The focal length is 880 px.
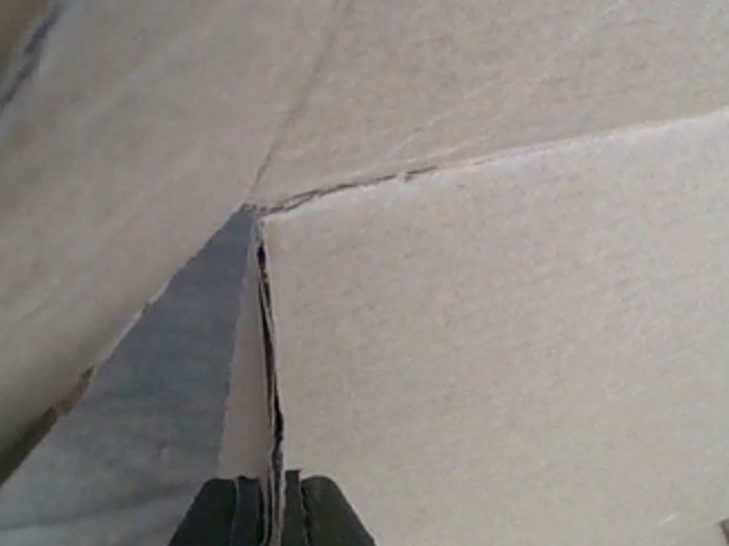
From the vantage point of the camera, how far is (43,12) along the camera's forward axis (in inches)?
10.02

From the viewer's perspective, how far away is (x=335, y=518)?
0.08 m

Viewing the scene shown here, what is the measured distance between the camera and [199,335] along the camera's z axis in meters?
0.34

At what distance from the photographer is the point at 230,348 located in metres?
0.34

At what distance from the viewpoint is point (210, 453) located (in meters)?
0.33

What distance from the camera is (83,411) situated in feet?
1.02

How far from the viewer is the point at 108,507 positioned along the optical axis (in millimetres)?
305

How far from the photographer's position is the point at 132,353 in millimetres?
327

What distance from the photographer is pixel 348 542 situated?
81mm
